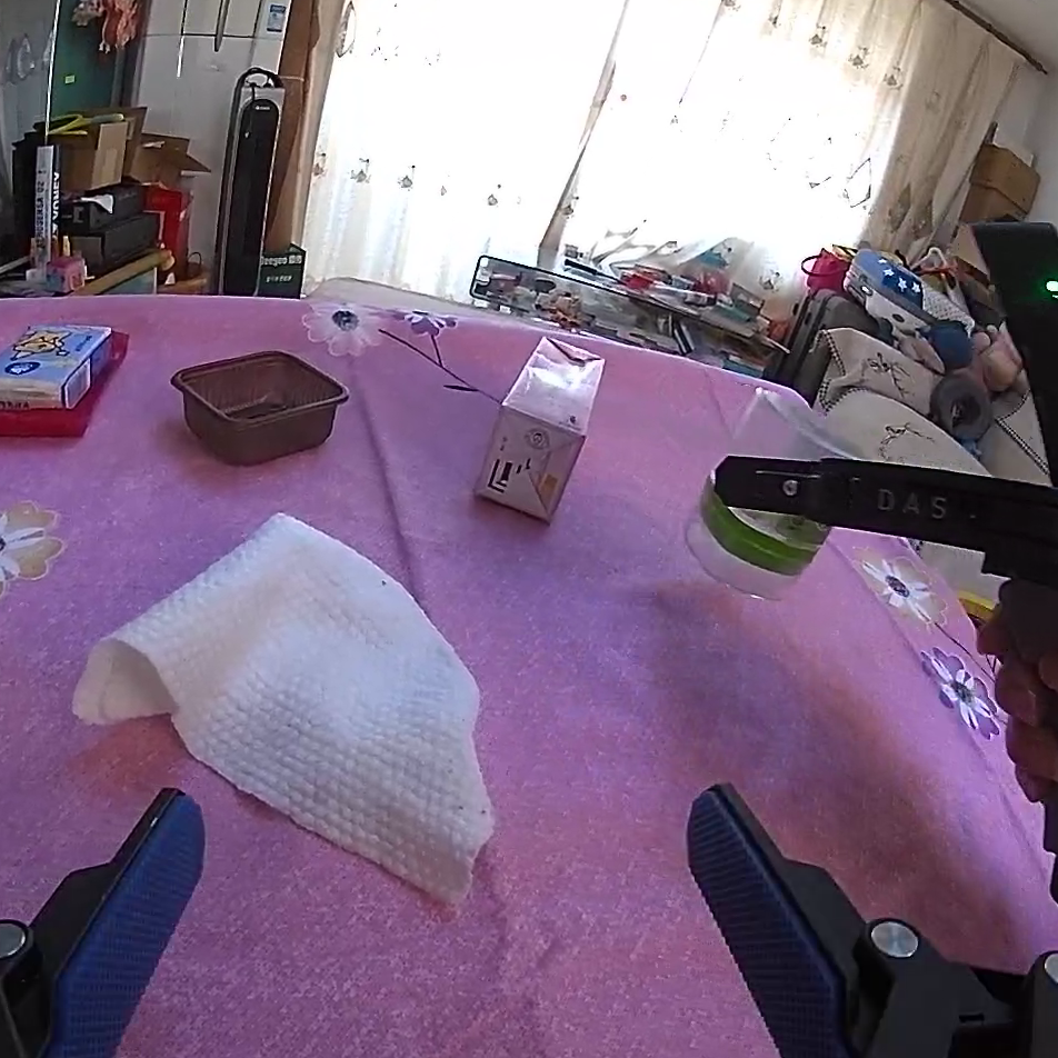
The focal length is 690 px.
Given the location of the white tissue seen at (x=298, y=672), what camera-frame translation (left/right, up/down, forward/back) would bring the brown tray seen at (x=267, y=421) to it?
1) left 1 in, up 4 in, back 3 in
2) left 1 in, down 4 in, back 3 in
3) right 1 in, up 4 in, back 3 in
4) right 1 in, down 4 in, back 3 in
4

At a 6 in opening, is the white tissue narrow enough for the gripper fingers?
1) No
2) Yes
2

